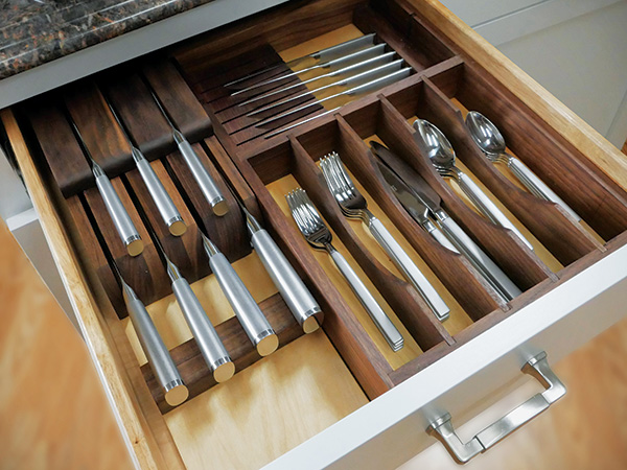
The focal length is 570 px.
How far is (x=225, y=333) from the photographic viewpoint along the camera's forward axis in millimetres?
639

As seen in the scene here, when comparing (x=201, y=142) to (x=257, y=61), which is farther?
(x=257, y=61)

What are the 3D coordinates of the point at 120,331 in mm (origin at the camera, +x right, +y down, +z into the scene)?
(-219, 110, 648)

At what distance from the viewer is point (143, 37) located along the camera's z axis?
0.73 metres

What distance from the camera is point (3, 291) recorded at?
3.59ft

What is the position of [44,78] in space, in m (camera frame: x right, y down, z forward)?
(-0.33, -0.19, 0.70)

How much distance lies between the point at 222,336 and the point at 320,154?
1.00ft

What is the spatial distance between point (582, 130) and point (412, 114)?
0.24 metres

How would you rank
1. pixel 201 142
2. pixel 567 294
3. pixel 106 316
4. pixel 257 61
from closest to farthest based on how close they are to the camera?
pixel 567 294 → pixel 106 316 → pixel 201 142 → pixel 257 61

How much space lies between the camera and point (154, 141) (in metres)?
0.72

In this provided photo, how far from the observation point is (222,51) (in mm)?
882

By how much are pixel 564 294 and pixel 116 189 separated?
0.52 metres

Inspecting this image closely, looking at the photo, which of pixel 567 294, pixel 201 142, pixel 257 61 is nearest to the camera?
pixel 567 294

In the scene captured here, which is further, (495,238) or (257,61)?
(257,61)

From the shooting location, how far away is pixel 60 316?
3.55 feet

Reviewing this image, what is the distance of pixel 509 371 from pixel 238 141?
45cm

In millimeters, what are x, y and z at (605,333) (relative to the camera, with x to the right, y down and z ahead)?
(544, 184, 1062)

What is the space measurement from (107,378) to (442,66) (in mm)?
596

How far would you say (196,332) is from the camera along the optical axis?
0.60 m

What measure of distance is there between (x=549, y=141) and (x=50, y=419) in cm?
92

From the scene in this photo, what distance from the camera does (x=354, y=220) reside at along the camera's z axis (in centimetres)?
75

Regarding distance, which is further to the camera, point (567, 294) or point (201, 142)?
point (201, 142)

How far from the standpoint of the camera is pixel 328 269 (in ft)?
2.31
